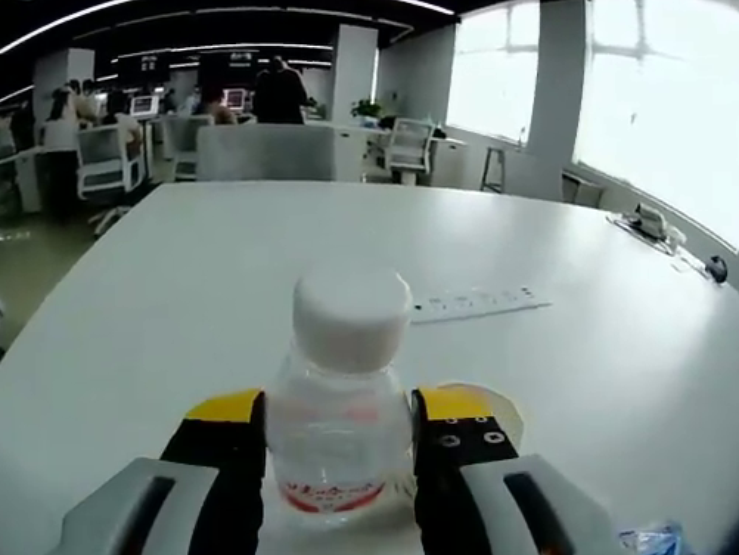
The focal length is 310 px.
<question>From the camera, how far is the flat white power strip at (x=478, y=300)?
A. 2.81 m
B. 0.41 m
C. 0.78 m
D. 1.48 m</question>
<answer>B</answer>
<question>Need depth of the surface at (x=201, y=285) from the camera.
A. 0.35 m
B. 0.61 m
C. 0.21 m</question>
<answer>A</answer>
<question>What is the depth value of the large white oval worktop at (x=227, y=273)?
A. 0.38 m
B. 0.66 m</question>
<answer>A</answer>
